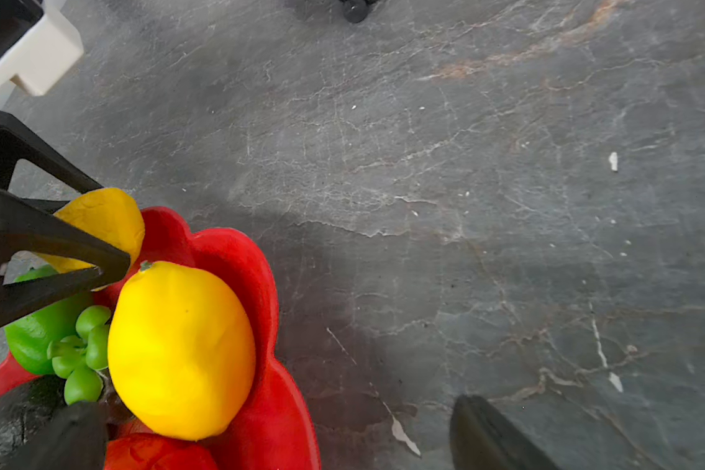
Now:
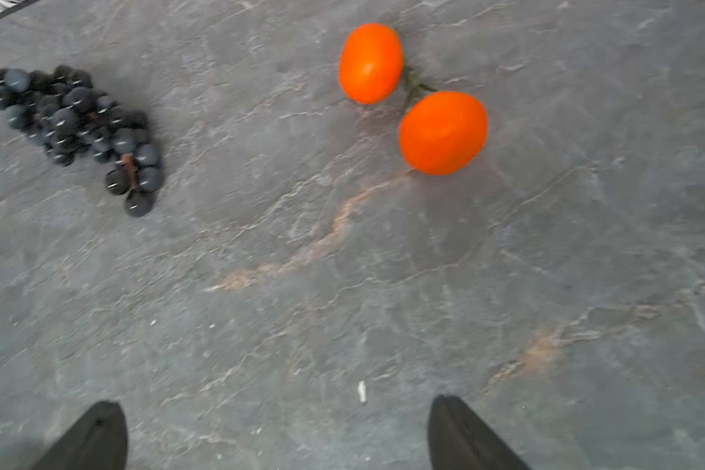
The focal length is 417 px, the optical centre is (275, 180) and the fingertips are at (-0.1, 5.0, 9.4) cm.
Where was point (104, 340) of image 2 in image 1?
[298, 122]
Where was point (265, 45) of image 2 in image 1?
out of view
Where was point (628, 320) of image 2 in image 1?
out of view
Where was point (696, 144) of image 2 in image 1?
out of view
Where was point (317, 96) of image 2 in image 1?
out of view
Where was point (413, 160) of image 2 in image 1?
out of view
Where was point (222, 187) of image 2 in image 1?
out of view
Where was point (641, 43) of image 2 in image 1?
out of view
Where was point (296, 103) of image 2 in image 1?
out of view
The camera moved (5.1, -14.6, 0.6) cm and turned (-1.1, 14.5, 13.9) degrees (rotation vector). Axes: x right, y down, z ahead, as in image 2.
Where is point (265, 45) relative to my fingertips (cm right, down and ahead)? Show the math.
Same point in image 1: out of view, so can't triangulate
Depth by eye ≈ 31.9 cm
Right of the camera ≈ -0.8 cm
Down from the camera ≈ -9.7 cm
Offset = (right, down, depth) - fingertips = (-0.8, -9.7, 31.9) - (-0.1, 5.0, 9.4) = (-0.7, -14.7, 22.5) cm
Between the fingers? no
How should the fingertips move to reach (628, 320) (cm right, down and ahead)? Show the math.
Same point in image 1: out of view, so can't triangulate
Depth by eye ≈ 18.2 cm
Right of the camera ≈ 15.5 cm
Down from the camera ≈ 5.8 cm
Offset = (right, down, depth) - fingertips = (15.5, 5.8, 18.2) - (-0.1, 5.0, 9.4) = (15.6, 0.8, 8.8) cm
Between the fingers? no
